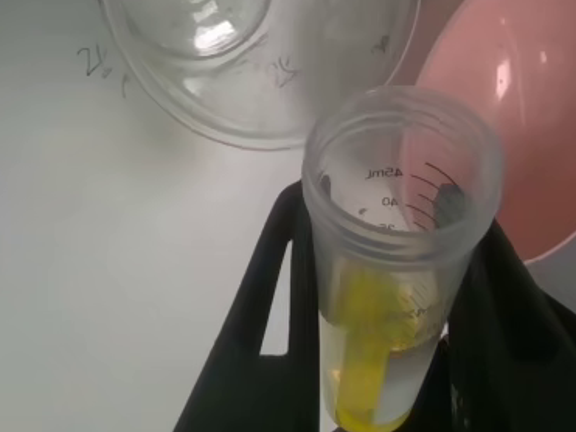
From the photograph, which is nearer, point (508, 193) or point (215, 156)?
point (215, 156)

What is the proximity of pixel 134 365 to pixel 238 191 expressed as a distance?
0.11 metres

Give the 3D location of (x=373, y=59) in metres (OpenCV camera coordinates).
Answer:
(0.044, -0.079, 0.253)

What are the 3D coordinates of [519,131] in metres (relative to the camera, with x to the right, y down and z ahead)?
(0.136, -0.050, 0.285)

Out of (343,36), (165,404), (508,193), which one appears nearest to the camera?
(343,36)

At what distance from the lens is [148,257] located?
25.7 centimetres

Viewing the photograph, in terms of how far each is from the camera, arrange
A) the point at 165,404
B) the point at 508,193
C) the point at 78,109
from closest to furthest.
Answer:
1. the point at 78,109
2. the point at 508,193
3. the point at 165,404

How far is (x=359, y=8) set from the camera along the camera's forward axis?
0.24 meters

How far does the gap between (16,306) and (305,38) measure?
18.3cm

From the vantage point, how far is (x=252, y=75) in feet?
0.77

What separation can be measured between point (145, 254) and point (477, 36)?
200mm

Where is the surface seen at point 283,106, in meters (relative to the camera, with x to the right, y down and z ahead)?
(-0.002, -0.053, 0.247)

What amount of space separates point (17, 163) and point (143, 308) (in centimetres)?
9.3

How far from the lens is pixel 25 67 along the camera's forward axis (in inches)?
8.04

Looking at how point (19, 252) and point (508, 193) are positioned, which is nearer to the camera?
point (19, 252)

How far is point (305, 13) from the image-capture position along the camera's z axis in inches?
9.10

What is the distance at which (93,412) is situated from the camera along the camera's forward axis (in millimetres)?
286

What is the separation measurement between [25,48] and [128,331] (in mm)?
144

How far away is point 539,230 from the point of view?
260 millimetres

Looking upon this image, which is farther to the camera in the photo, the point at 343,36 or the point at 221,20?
the point at 343,36

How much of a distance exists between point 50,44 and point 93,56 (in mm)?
16

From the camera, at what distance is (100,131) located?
0.22 metres

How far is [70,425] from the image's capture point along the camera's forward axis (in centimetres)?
28.4
